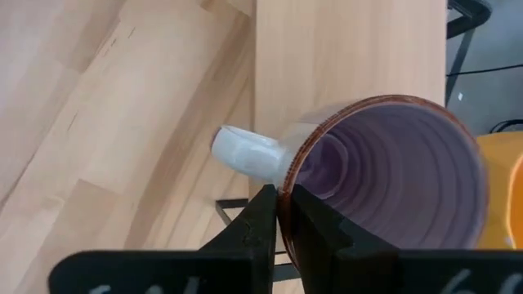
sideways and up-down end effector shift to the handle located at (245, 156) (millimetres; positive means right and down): (-17, -8)
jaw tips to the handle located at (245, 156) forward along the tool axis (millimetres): 20
